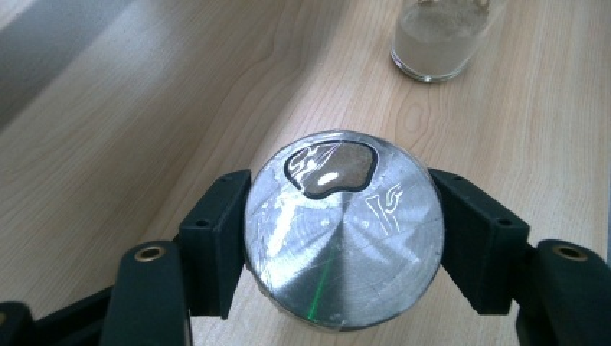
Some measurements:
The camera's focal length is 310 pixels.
Between the spot at pixel (162,330) and the round lid located at (342,231), which is nearer the lens? Answer in a sentence.
The spot at pixel (162,330) is the nearer one.

Check whether the spot at pixel (362,271) lies at a greater depth than the spot at pixel (140,240). Write 1 for yes and 0 for no.
0

What's the z-distance of the spot at pixel (398,38) from the camera? Tell me briefly.
Roughly 300mm.

If you stretched a string from the round lid located at (342,231) straight to the spot at pixel (362,271), how long would it be? Tell me briefly.
Estimated: 11mm.

What's the camera's distance to the spot at pixel (288,293)? Tell me briefly.
About 78mm from the camera.

Let me check the distance from the spot at pixel (391,211) to the spot at pixel (398,38). Answer in a sentence.
It's about 266mm.

